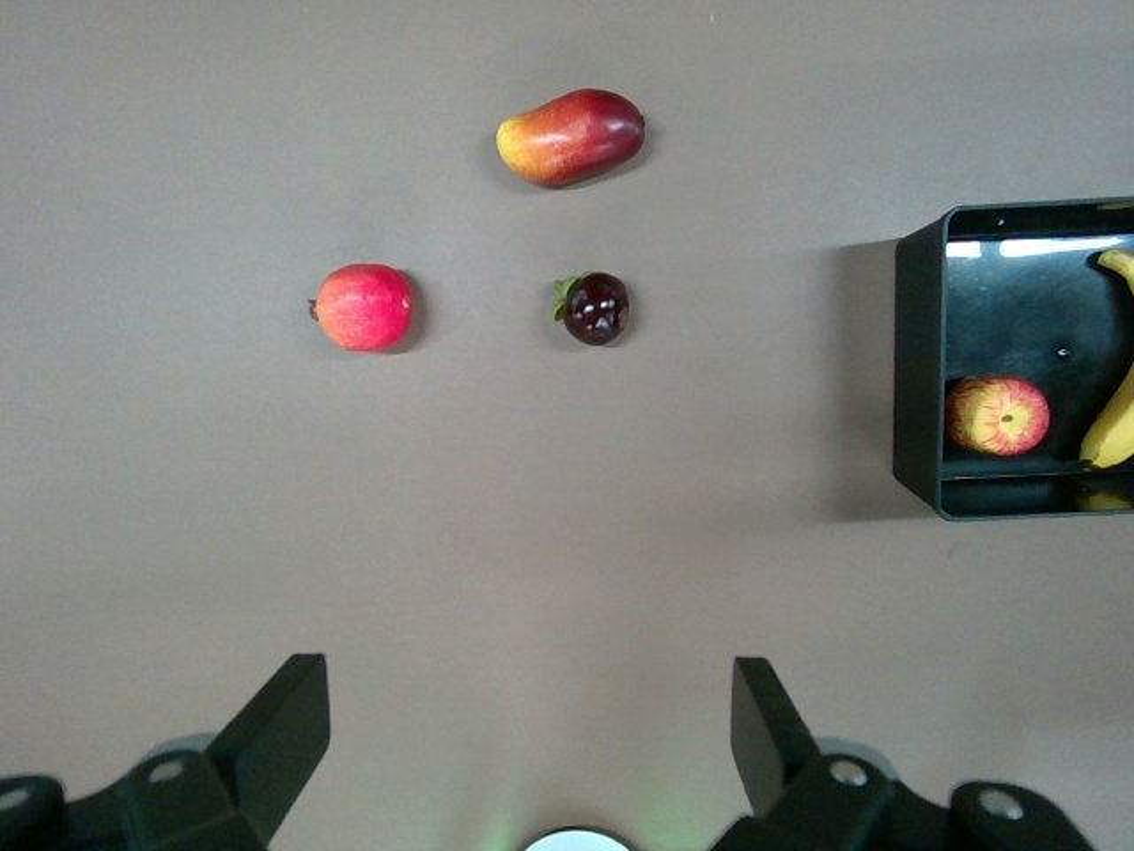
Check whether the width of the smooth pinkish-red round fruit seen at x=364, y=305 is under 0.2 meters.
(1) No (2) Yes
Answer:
(2)
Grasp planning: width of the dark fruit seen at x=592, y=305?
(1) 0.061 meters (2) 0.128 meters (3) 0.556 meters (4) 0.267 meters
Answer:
(1)
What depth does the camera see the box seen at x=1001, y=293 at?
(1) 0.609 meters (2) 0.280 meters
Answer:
(1)
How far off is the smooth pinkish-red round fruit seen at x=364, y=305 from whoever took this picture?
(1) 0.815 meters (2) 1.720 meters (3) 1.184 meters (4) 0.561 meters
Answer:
(4)
